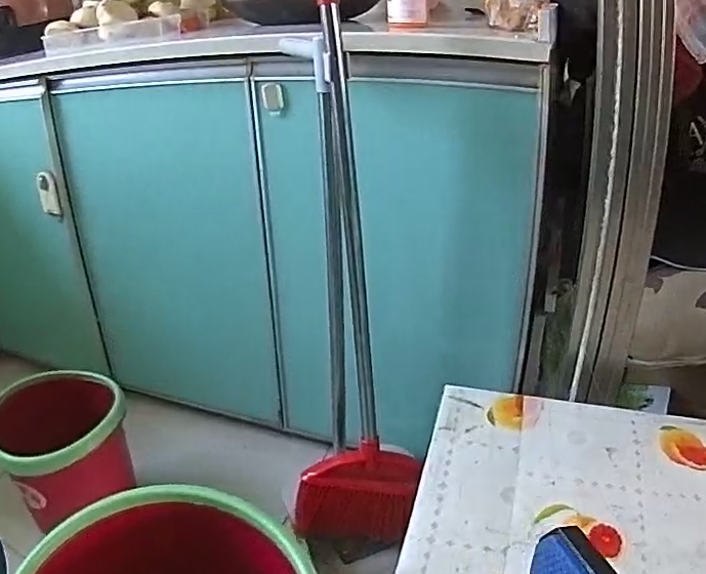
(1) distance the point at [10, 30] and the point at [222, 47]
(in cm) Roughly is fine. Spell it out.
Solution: Sixty-seven centimetres
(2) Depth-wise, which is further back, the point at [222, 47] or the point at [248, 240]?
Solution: The point at [248, 240]
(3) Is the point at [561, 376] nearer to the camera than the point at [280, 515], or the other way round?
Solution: The point at [561, 376]
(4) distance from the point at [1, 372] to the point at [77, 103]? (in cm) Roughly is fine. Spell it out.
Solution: Eighty centimetres
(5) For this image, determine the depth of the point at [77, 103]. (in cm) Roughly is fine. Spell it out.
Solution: One hundred one centimetres
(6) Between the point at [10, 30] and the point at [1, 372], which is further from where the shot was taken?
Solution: The point at [1, 372]
